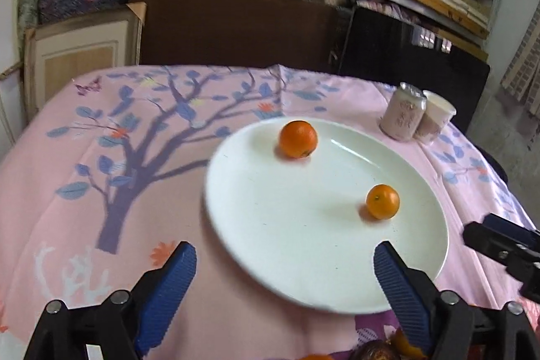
Compared to 60 mm, is the large orange at 298,139 wider?
Answer: Nope
Which is further off, the paper cup at 439,110 or the large orange at 298,139?
Answer: The paper cup
How much is the distance from the large orange at 298,139 to the paper cup at 439,110?
Answer: 287 mm
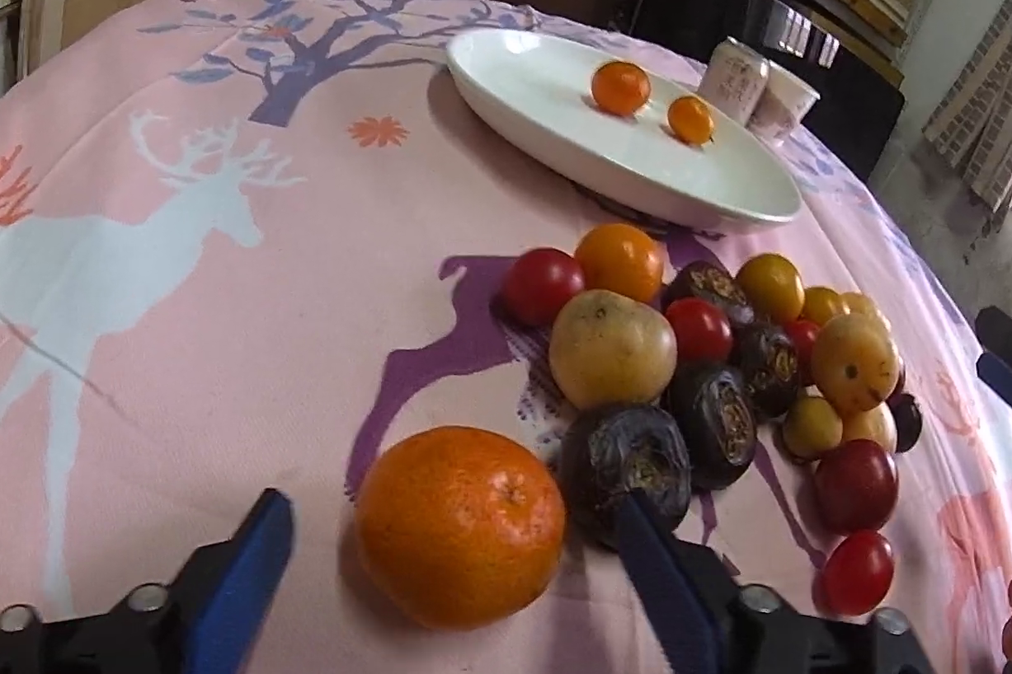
Which is further off, the dark purple fruit at 764,357 or the large orange at 458,513?
Answer: The dark purple fruit
How much is the distance from the dark purple fruit at 764,357 to the pink cloth at 210,264?
Answer: 211 mm
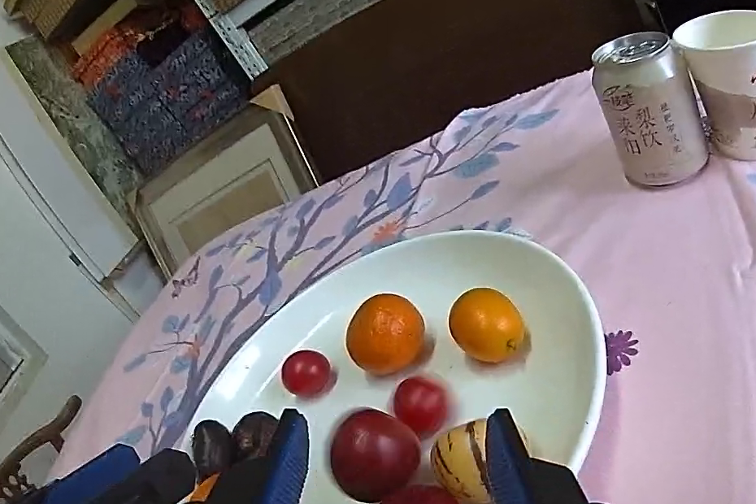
Which is further off, the red tomato at 306,371 or the white dish at 550,388?
Answer: The red tomato
How much is the distance from the orange fruit at 384,337 to the red tomato at 306,371?
Answer: 63 mm
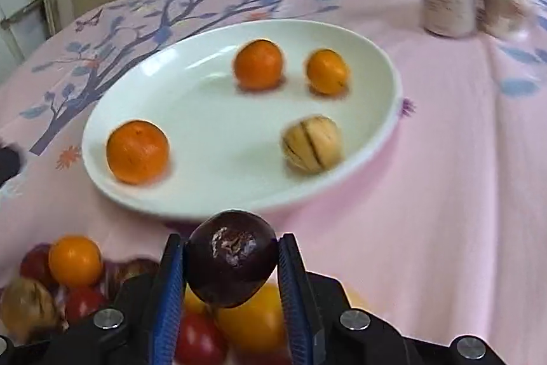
Which is further off, the white plate at 222,130 or the small dark fruit at 232,254?
Answer: The white plate
How much is the distance from the small dark fruit at 232,254 to the white plate at 222,130?
Answer: 214 mm
